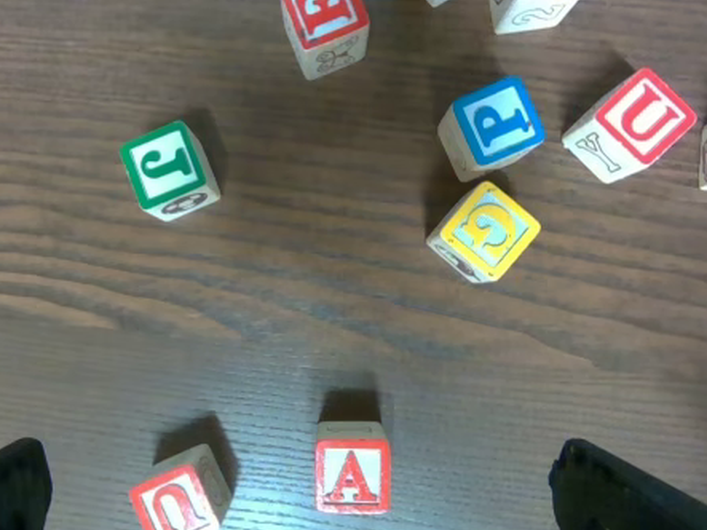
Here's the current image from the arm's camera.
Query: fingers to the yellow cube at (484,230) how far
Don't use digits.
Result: fifteen centimetres
